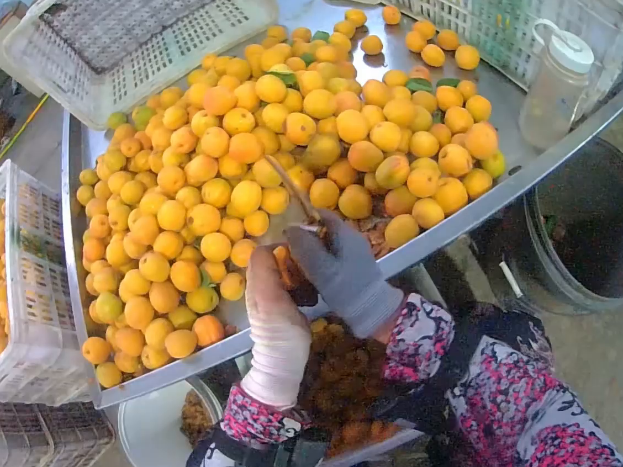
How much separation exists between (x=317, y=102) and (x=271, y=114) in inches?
2.69

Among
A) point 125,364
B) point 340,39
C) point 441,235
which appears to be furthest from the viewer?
point 340,39

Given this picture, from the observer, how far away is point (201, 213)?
44.6 cm

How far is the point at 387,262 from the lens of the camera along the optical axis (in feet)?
1.259

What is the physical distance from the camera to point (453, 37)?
20.28 inches

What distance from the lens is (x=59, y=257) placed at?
59.3 cm

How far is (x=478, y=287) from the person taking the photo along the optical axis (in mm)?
730

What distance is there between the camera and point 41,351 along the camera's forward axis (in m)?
0.433

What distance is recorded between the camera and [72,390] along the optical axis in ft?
1.923

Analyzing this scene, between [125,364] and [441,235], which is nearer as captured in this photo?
[441,235]

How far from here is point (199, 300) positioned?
445mm

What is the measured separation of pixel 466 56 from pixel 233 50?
505mm

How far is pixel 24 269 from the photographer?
1.561 ft

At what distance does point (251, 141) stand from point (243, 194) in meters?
0.074

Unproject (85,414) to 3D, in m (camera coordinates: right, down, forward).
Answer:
(-0.669, 0.564, 0.749)

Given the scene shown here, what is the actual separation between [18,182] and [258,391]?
739 mm

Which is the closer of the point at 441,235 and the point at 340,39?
the point at 441,235

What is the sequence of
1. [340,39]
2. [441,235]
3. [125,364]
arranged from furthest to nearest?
[340,39]
[125,364]
[441,235]

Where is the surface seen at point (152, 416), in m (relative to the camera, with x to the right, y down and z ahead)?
(-0.360, 0.435, 0.645)

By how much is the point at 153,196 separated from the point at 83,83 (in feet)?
1.629

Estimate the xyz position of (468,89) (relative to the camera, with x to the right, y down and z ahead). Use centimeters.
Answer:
(25.8, -22.6, 46.6)

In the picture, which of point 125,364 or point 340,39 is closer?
point 125,364

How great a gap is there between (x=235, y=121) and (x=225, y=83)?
11.2 centimetres
